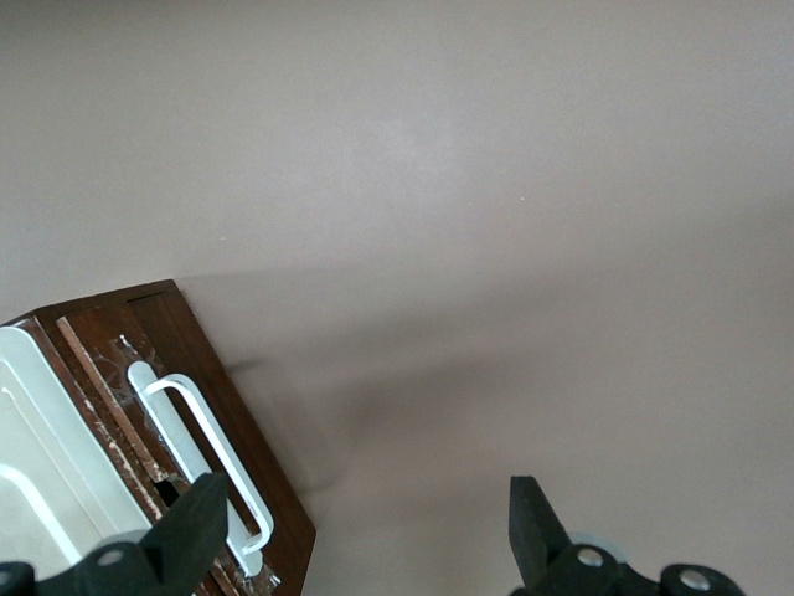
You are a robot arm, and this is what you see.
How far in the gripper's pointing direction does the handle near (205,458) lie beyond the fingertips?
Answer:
Around 25.3 centimeters to go.
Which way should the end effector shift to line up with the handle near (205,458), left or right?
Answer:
Left, judging by the image.
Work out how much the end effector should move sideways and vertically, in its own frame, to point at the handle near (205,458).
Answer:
Shift 16.3 centimeters to the left and 13.0 centimeters down.
